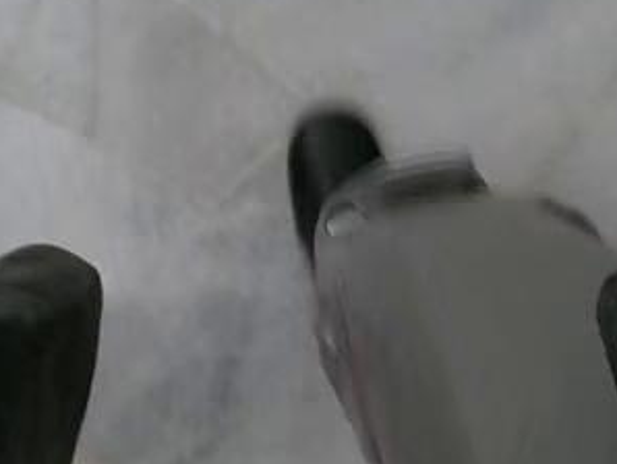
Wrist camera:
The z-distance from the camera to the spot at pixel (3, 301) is 8.1 cm.
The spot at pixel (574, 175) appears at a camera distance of 62.5 cm.
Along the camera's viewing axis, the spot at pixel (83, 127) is 60.9 cm out.
